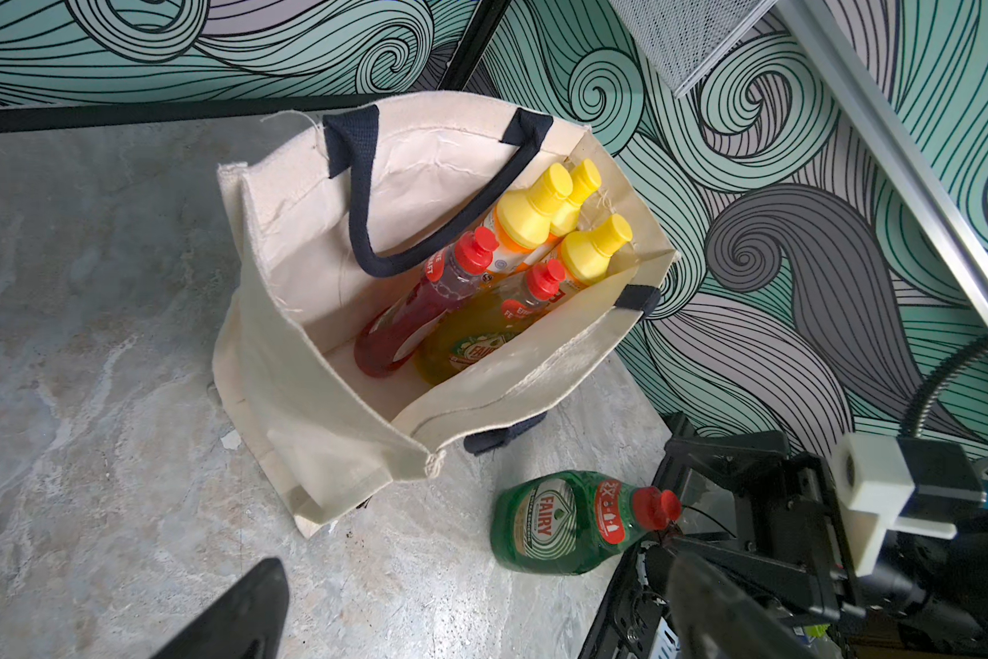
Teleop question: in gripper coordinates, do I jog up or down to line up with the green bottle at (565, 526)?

down

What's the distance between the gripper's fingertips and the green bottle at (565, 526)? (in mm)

294 mm

